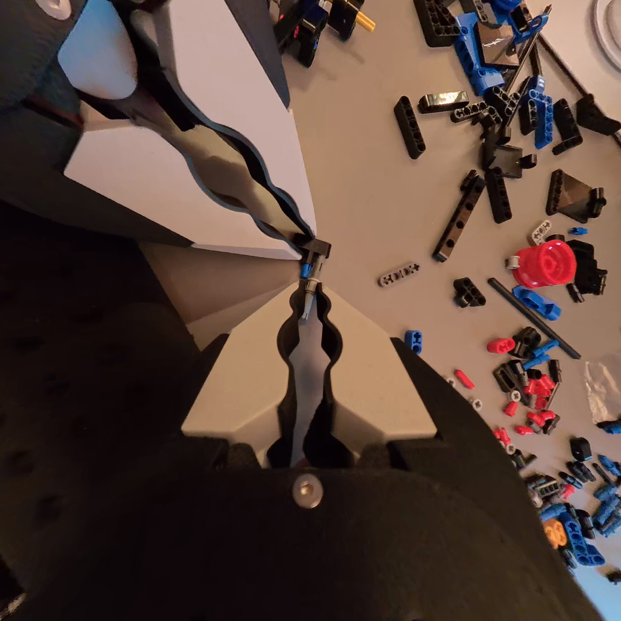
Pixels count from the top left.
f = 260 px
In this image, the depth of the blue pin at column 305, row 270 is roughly 15 cm.
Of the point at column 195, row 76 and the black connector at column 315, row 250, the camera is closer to the point at column 195, row 76.
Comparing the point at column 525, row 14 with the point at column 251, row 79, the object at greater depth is the point at column 525, row 14.
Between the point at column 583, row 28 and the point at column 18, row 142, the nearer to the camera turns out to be the point at column 18, row 142.
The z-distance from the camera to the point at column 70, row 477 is 11 cm.
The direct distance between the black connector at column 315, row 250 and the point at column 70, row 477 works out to 15 cm.
